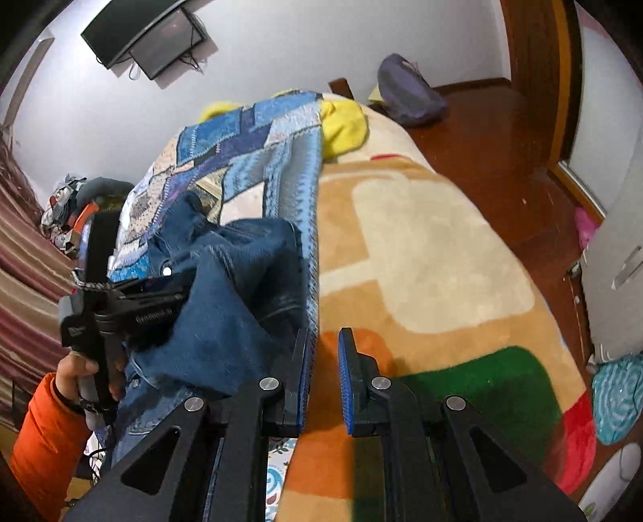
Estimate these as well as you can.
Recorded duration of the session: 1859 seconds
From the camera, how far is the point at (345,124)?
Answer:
0.397 m
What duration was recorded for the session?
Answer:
1859 seconds
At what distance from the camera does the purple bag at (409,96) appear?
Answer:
1.063 m
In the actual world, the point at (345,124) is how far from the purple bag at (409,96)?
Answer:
1.065 m
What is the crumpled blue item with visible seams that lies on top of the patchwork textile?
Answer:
It is a denim garment.
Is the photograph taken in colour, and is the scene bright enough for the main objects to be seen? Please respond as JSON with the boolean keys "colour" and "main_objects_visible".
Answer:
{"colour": true, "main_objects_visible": true}
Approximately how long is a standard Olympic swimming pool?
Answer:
A standard Olympic swimming pool is 50 metres long.
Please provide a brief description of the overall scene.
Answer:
The photograph shows a bedroom in which a bed is covered with a multicoloured blanket and a patchwork textile, with a denim garment lying on top. A black two-jawed gripper extends into the foreground, and a hand emerging from an orange sleeve holds a black device at the left.
